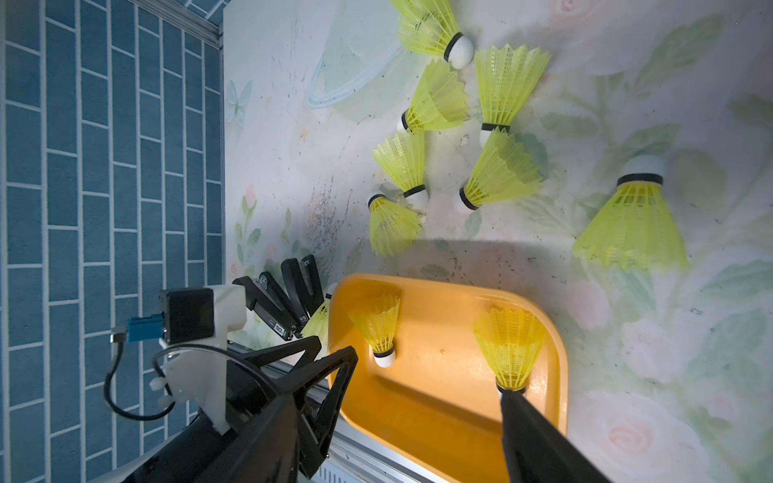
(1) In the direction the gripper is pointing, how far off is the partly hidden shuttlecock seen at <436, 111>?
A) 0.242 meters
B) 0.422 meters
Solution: A)
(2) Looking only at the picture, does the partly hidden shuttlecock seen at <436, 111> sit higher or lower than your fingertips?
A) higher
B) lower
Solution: A)
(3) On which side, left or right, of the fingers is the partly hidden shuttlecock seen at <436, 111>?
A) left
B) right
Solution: B)
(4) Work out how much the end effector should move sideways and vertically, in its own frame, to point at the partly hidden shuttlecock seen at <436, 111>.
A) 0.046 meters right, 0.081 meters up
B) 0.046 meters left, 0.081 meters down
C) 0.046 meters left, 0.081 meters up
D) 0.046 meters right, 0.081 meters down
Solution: A)
